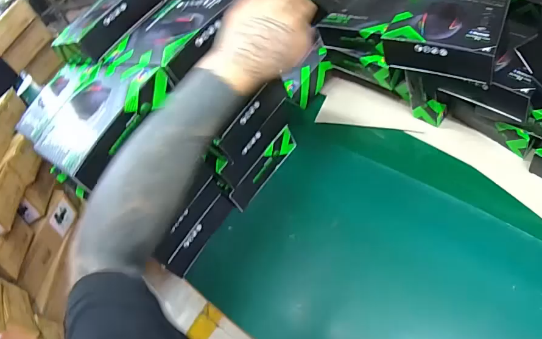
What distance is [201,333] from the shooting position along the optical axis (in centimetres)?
129.3

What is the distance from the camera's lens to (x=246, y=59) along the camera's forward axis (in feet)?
1.243

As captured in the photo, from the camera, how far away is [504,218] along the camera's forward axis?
47.1cm

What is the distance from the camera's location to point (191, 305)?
1463mm

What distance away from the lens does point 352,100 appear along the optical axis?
2.415 feet

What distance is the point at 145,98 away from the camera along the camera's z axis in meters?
0.414
